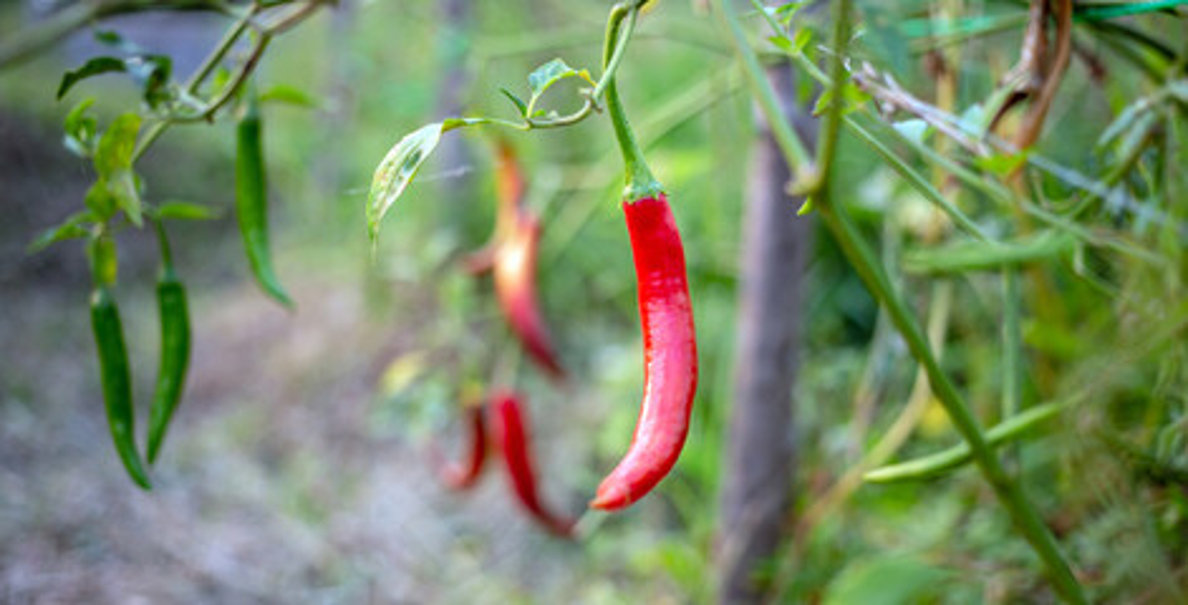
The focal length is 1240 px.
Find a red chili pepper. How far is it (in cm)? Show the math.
Location: (657, 356)
Opposite edges: (646, 492), (667, 200)
Size in pixels = √((667 − 646)² + (492 − 200)²) = 293 px
Actual size ≈ 7.9 cm
Depth = focal length × actual size ÷ size in pixels = 1240 × 7.9 ÷ 293 = 33.4 cm
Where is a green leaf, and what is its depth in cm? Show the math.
Location: (987, 253)
Opposite edges: (904, 263), (1075, 243)
Size in pixels = √((1075 − 904)² + (263 − 243)²) = 172 px
Actual size ≈ 6.5 cm
Depth = focal length × actual size ÷ size in pixels = 1240 × 6.5 ÷ 172 = 46.9 cm
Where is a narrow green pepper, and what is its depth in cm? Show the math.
Location: (256, 202)
Opposite edges: (248, 104), (271, 296)
Size in pixels = √((271 − 248)² + (296 − 104)²) = 193 px
Actual size ≈ 7.3 cm
Depth = focal length × actual size ÷ size in pixels = 1240 × 7.3 ÷ 193 = 46.9 cm
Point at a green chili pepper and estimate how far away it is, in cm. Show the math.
Location: (170, 351)
Opposite edges: (152, 462), (162, 228)
Size in pixels = √((162 − 152)² + (462 − 228)²) = 234 px
Actual size ≈ 8.6 cm
Depth = focal length × actual size ÷ size in pixels = 1240 × 8.6 ÷ 234 = 45.6 cm
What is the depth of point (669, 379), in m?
0.332
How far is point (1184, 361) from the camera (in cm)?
46.1
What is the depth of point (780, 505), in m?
0.693
